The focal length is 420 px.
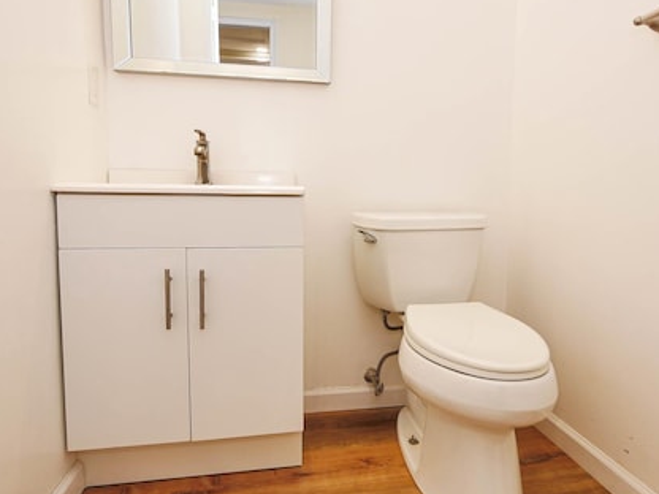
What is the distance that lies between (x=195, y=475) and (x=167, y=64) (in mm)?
1247

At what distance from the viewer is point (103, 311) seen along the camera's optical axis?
3.46 feet

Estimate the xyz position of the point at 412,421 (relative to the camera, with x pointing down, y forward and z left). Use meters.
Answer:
(0.57, 1.36, -0.28)

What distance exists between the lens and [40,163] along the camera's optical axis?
0.96 metres

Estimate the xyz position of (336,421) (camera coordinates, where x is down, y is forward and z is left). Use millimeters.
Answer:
(612, 1474, -29)

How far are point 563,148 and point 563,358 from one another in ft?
2.17

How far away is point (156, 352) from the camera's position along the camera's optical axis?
108cm

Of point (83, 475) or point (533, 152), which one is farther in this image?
point (533, 152)

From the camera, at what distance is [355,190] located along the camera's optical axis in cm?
148

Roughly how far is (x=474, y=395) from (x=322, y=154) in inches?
36.4

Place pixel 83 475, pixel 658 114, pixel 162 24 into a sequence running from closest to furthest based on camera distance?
pixel 658 114
pixel 83 475
pixel 162 24

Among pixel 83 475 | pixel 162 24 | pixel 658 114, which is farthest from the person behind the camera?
pixel 162 24

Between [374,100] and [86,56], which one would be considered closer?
[86,56]

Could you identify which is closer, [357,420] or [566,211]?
[566,211]

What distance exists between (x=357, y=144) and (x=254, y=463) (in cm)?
106

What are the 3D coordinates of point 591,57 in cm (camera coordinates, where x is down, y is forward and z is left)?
(-54, 114, -75)

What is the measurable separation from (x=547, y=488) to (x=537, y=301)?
563mm

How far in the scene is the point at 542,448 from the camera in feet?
4.22

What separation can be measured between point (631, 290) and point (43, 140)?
4.80 ft

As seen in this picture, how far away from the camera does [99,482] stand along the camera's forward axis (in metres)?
1.17

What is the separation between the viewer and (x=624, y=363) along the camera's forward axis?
3.44ft

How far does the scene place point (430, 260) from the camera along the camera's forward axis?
1277 millimetres

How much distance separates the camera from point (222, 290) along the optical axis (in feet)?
3.58
